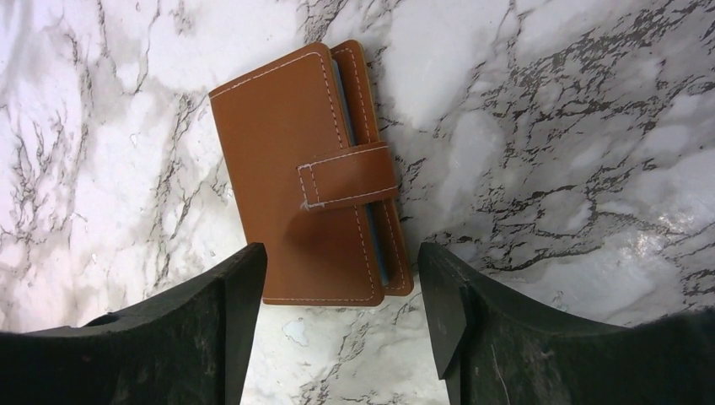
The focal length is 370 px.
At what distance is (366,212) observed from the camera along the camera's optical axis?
0.14 m

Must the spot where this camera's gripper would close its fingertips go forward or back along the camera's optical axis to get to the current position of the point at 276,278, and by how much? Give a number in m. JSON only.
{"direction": "forward", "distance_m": 0.022}

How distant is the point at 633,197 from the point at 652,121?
0.03 m

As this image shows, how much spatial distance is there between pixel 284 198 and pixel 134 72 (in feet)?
0.42

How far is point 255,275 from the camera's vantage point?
5.14 inches

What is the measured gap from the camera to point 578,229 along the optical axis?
12.8 centimetres

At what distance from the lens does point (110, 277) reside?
25.5 centimetres

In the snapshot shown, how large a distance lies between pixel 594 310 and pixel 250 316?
0.12 metres

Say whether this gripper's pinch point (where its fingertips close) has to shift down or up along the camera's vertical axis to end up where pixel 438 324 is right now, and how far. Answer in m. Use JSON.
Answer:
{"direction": "down", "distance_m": 0.021}

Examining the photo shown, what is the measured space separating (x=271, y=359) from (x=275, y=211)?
0.09 m

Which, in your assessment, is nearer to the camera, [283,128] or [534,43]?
[534,43]

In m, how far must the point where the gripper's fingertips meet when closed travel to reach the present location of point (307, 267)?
0.02

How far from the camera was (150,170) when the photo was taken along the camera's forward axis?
215 mm

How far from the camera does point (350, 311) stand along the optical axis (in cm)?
17.5

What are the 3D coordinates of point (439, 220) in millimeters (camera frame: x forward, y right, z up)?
(149, 32, -6)

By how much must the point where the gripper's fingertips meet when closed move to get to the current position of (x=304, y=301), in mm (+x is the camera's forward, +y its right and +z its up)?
(16, -18, -25)

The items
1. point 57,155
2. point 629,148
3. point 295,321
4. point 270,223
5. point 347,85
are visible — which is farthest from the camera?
point 57,155

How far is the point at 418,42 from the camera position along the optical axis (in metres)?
0.14

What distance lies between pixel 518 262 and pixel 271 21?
0.480 feet

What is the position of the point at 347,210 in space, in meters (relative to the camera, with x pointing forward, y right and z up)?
(0.143, -0.005, -0.002)

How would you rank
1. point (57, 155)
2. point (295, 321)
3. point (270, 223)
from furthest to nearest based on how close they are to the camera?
point (57, 155) → point (295, 321) → point (270, 223)

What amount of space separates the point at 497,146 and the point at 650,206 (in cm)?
5.2

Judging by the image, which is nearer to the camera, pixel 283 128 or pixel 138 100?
pixel 283 128

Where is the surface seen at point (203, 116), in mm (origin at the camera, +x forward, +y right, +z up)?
(190, -82, 46)

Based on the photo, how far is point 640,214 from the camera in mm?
120

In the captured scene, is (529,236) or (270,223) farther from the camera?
(270,223)

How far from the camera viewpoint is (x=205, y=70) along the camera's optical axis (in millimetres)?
184
